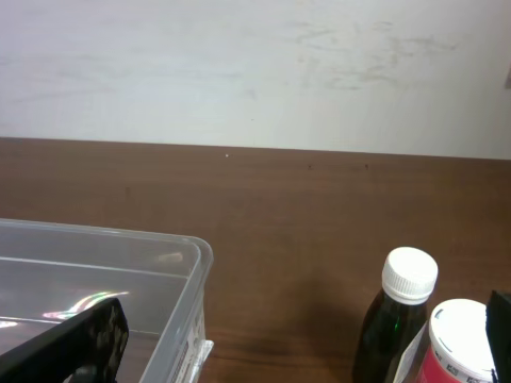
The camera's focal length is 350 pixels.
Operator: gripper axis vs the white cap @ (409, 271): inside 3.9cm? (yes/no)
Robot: no
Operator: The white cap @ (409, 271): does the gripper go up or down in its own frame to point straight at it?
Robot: In gripper coordinates, the vertical direction toward the white cap @ (409, 271) is down.
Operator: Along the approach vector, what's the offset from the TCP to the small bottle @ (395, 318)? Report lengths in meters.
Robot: Roughly 0.084m ahead of the tips.
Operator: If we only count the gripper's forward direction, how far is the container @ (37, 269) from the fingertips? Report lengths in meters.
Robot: 0.129m in the pointing direction.
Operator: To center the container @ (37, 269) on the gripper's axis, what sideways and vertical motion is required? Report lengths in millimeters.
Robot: Aligning the claw with the container @ (37, 269) in the end effector's frame takes 186mm left and 85mm down.
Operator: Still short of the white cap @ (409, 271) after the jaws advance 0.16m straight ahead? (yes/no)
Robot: no
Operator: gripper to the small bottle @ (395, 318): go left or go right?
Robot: My answer: right.
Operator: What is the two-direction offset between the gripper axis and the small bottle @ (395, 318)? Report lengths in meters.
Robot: It's 0.061m right and 0.084m down in the gripper's frame.
